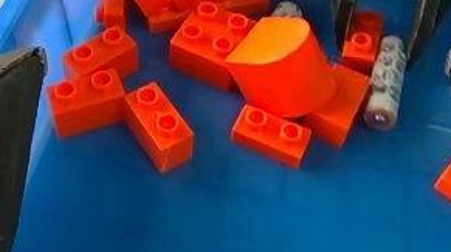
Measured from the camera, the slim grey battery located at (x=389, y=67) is 253 mm away.
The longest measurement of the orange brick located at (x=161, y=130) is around 32 mm.
